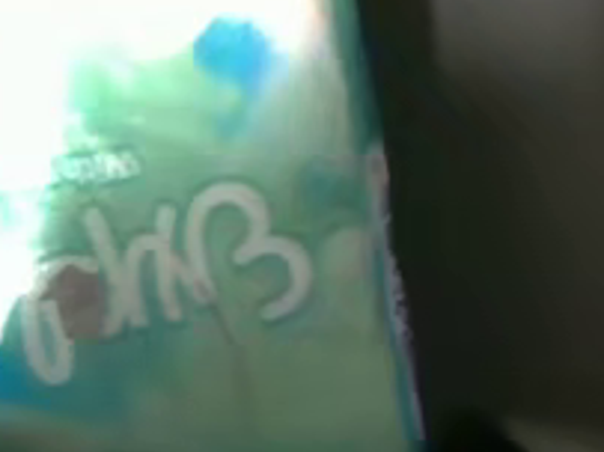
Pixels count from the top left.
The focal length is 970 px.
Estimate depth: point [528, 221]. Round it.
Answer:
11 centimetres
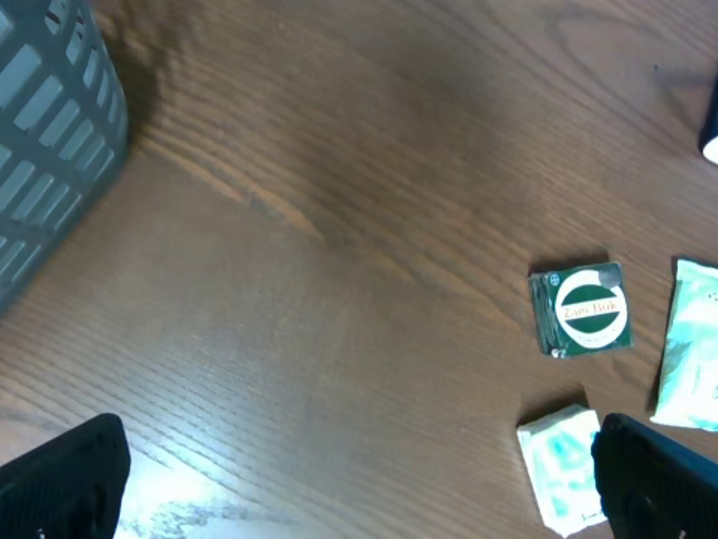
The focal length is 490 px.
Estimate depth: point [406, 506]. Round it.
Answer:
34 centimetres
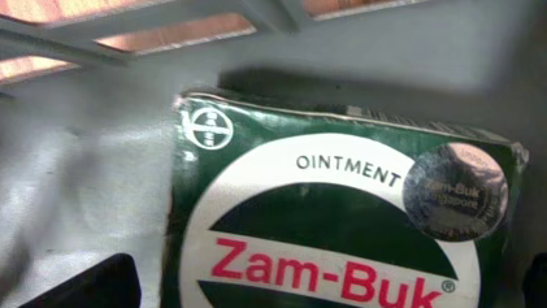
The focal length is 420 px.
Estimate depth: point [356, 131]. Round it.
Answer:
9 centimetres
